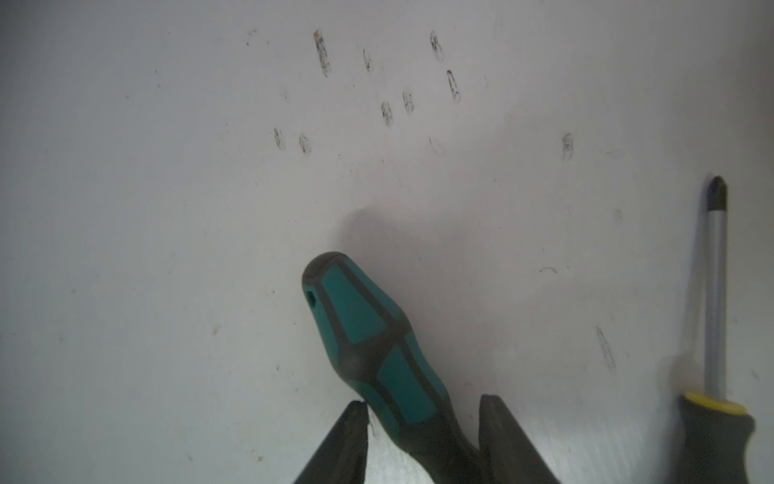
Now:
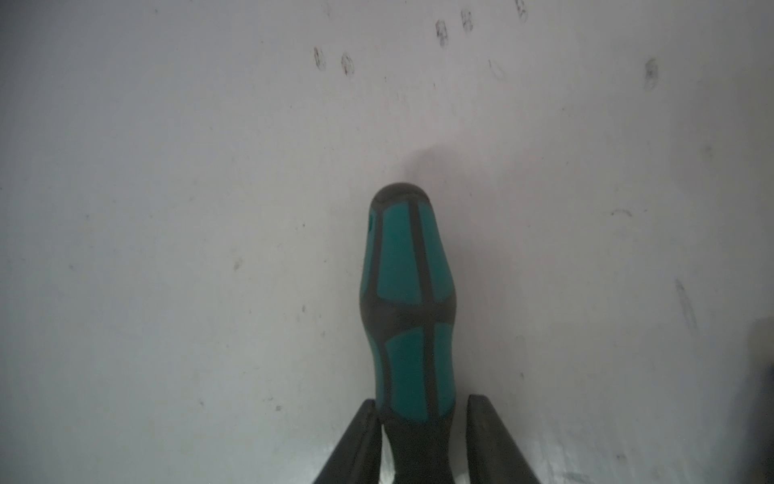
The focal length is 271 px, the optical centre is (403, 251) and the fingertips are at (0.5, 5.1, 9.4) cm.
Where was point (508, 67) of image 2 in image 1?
[445, 143]
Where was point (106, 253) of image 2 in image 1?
[92, 326]
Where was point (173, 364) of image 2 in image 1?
[161, 424]
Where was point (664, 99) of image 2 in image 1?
[578, 169]
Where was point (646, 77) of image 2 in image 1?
[563, 149]
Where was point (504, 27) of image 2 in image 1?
[441, 107]
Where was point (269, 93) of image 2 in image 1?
[236, 172]
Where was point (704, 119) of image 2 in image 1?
[610, 186]
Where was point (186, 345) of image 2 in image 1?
[172, 407]
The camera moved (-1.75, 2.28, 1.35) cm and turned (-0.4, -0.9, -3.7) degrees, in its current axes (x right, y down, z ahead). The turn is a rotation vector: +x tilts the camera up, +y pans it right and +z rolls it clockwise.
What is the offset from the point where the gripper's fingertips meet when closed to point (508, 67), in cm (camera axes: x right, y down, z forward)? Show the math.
Same point in image 1: (445, 143)
Lens distortion: small
Corrected for the turn = (445, 143) rotated by (0.4, 0.9, 3.7) degrees = (456, 144)
Disparity in y = 144 - 67 = 77 px
Pixels from centre = 144 - 251 = -107 px
Depth = (focal length · move down - pixels from centre · move ahead) / disparity = (271 · 2.28 - (-107) · 1.35) / 77 = (617.88 - (-144.45)) / 77 = 762.33 / 77 = 9.9 cm
Right of the camera ≈ 3.8 cm
Down from the camera ≈ -6.3 cm
From the fingertips = (right, down, depth) - fingertips = (3.8, -6.3, 9.9) - (0.5, 5.1, 9.4) = (3.3, -11.4, 0.5) cm
Between the fingers? no
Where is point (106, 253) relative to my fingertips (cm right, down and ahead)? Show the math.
Same point in image 1: (92, 326)
Lens distortion: small, but non-square pixels can throw off triangulation
Estimated depth ≈ 12.9 cm
Right of the camera ≈ -14.3 cm
Down from the camera ≈ 0.1 cm
From the fingertips = (right, down, depth) - fingertips = (-14.3, 0.1, 12.9) - (0.5, 5.1, 9.4) = (-14.8, -5.0, 3.5) cm
Between the fingers? no
